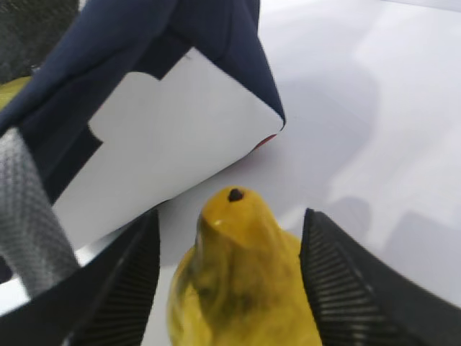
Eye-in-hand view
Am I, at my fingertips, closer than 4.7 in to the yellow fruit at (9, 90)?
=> Nope.
